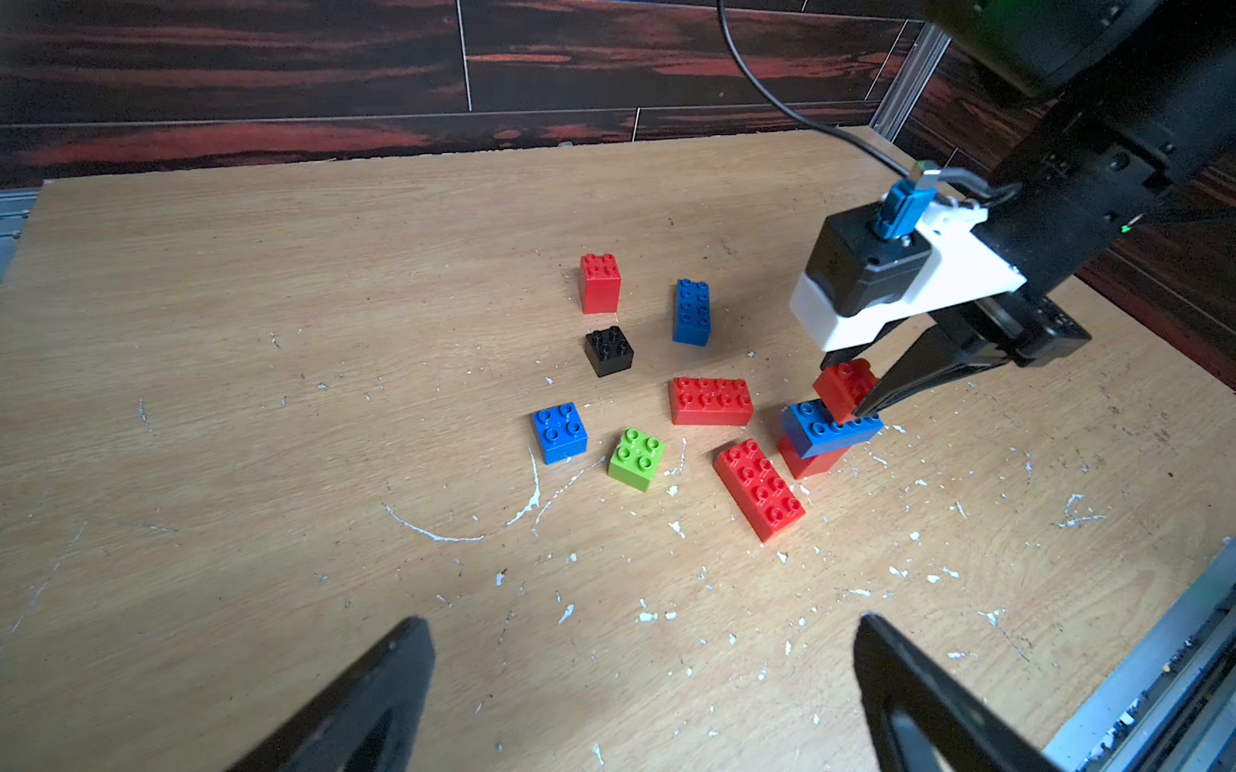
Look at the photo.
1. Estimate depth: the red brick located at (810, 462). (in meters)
about 0.321 meters
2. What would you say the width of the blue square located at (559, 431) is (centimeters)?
about 3.3 centimeters
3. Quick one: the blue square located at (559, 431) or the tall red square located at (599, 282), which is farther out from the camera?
the tall red square
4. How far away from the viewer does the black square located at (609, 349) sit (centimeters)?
about 35.7 centimeters
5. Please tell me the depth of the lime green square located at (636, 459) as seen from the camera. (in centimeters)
about 30.7 centimeters
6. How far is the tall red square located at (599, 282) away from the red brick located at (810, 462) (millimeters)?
about 220 millimeters
